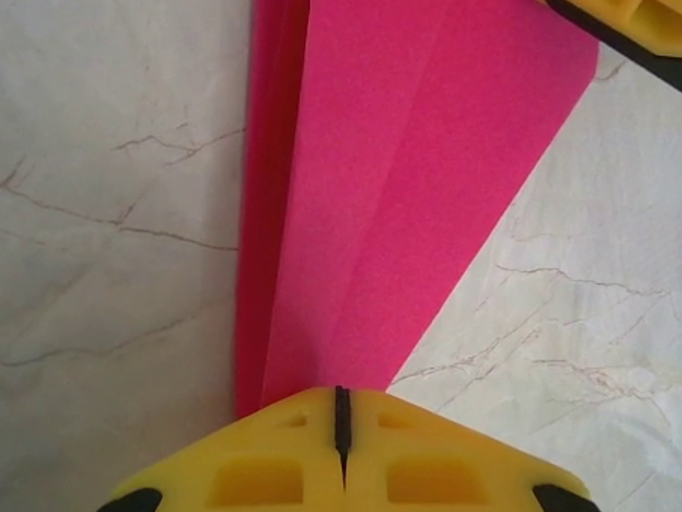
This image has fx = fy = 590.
Does the pink paper sheet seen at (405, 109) lie on the left-hand or right-hand side of the gripper?
[1] left
[2] right
=> [2]
would 0.051m of forward travel leave the gripper short of the pink paper sheet
[1] Yes
[2] No
=> [2]
In the camera on the hand, the pink paper sheet is how much up or down from the gripper center line?
[1] up by 0.040m
[2] down by 0.040m
=> [1]
